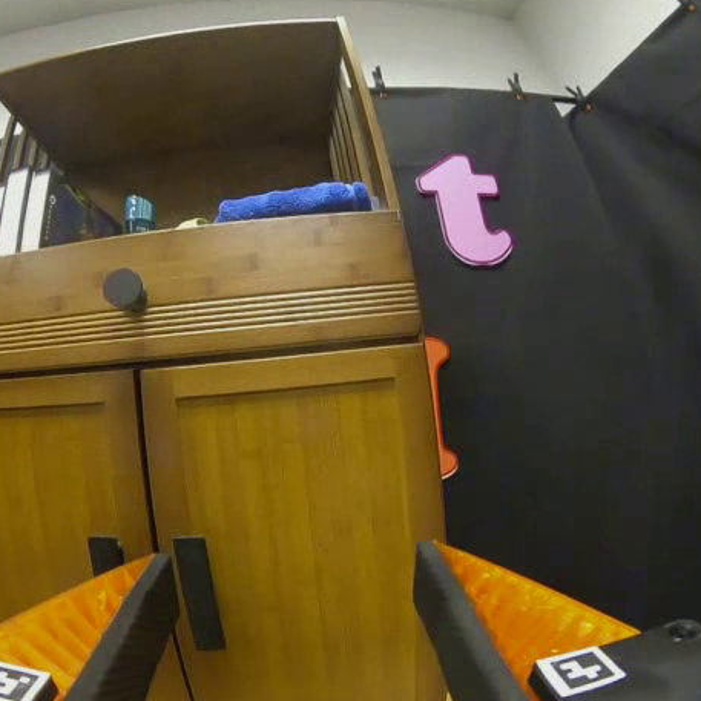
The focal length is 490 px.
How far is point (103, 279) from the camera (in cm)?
49.1
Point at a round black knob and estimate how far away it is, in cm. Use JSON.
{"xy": [126, 292], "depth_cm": 45.0}
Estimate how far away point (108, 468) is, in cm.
45.4
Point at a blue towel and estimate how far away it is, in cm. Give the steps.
Pixel: (330, 197)
Edges: (218, 208), (367, 194)
Size in the image = √((367 − 218)² + (208 − 194)²) = 150 px
Actual size ≈ 17.7 cm
Distance from the camera = focal length × actual size / size in the image = 490 × 17.7 / 150 = 57.8 cm
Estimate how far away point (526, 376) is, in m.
0.948
